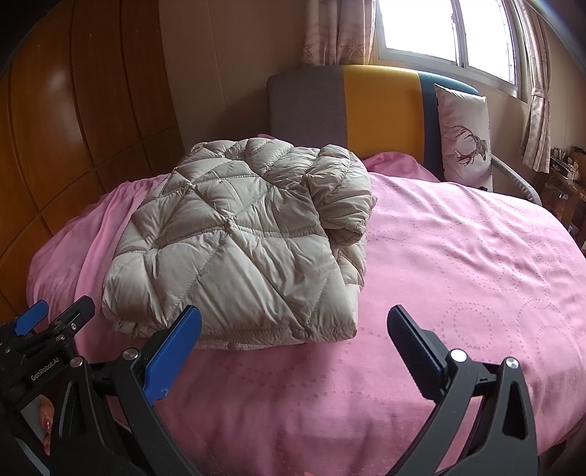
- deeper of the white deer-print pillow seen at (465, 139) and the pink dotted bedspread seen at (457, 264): the white deer-print pillow
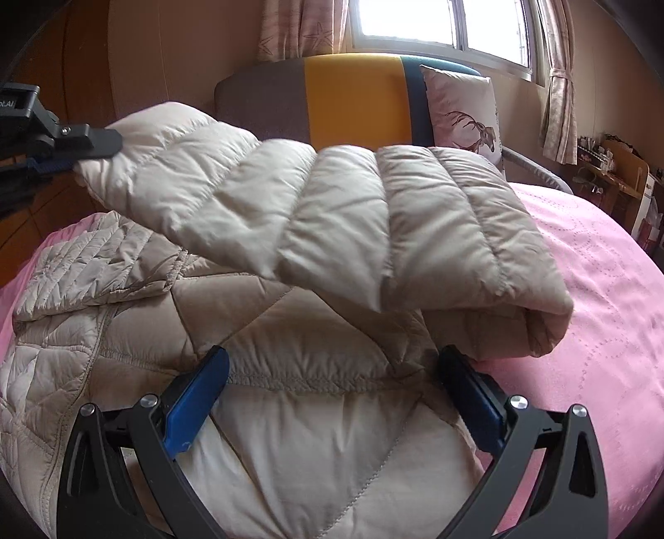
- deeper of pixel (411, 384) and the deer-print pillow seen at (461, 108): the deer-print pillow seen at (461, 108)
